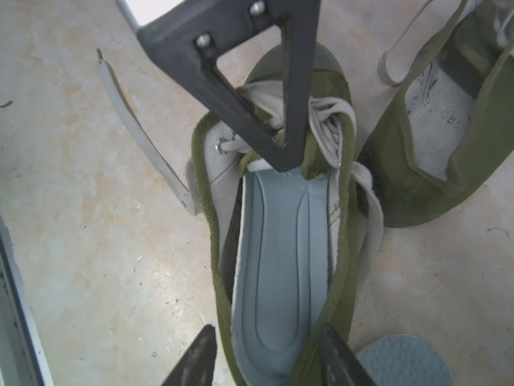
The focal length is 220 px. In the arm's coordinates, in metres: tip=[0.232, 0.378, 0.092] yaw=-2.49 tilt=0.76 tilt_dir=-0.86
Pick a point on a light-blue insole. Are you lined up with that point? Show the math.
Light-blue insole: at (281, 198)
Spot straight below the gripper: (275, 304)
Offset right in the image: about 0.005 m
Offset up in the image: about 0.066 m
Image right, in the arm's axes = (cos(yaw), sin(yaw)) = (cos(-2.49), sin(-2.49)) = (-0.795, -0.606)
Image up, in the arm's axes = (-sin(yaw), cos(yaw)) = (0.606, -0.795)
Move = offset right * image right + offset up * image up = 0.005 * (-0.795, -0.606) + 0.066 * (0.606, -0.795) = (0.036, -0.056) m
New position = tip + move = (0.232, 0.378) + (0.036, -0.056) = (0.268, 0.322) m
Distance to move = sqrt(0.036^2 + (-0.056)^2) = 0.067 m
Lined up (within 0.02 m)? 0.067 >= 0.02, so no
